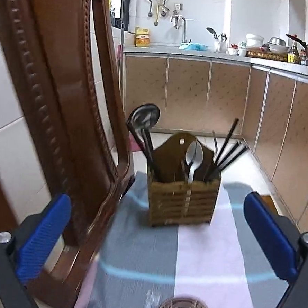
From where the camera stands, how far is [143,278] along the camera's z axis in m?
0.33

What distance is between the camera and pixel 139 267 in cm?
35.5

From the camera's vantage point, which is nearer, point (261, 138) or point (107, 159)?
point (107, 159)

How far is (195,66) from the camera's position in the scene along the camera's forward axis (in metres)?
1.69

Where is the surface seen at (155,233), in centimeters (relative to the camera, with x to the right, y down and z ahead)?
(0.4, 17.1, 43.5)

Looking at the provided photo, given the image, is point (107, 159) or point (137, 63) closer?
point (107, 159)

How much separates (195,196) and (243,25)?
6.329 ft

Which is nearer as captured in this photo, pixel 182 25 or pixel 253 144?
pixel 253 144

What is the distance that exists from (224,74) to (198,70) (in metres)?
0.24

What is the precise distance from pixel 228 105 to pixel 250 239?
5.315 ft

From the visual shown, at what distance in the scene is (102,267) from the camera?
0.33 metres

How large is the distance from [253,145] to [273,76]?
0.58 metres

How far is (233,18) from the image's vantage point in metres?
1.61

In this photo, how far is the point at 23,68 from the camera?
0.18 metres

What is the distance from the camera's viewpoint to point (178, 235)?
43.0cm

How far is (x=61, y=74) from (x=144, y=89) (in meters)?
1.66

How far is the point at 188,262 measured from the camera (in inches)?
14.29

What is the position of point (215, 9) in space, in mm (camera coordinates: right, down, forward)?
(647, -1505, 1800)

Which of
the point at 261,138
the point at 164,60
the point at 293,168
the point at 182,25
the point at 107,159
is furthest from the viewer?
the point at 182,25

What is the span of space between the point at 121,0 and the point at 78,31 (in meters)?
2.04

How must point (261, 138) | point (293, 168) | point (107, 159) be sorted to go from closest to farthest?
point (107, 159) → point (293, 168) → point (261, 138)

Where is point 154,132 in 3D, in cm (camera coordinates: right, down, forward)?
(0.2, -20.7, 203.9)

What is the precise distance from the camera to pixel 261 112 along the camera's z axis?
1417mm
